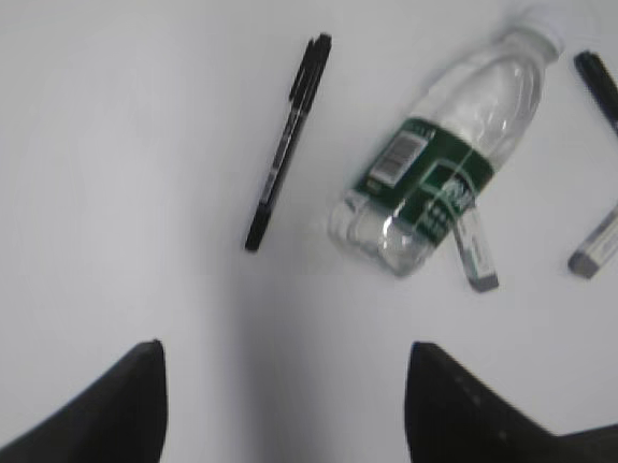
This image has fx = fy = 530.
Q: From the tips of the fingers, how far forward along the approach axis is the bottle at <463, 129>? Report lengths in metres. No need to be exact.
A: 0.17
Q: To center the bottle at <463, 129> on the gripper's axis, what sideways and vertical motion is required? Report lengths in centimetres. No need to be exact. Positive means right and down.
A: [9, -3]
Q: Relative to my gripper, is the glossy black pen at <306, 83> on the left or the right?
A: right
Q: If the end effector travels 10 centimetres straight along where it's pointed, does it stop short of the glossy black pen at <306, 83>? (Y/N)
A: Y
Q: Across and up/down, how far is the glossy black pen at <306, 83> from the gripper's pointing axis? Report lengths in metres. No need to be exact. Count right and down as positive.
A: [0.01, -0.05]
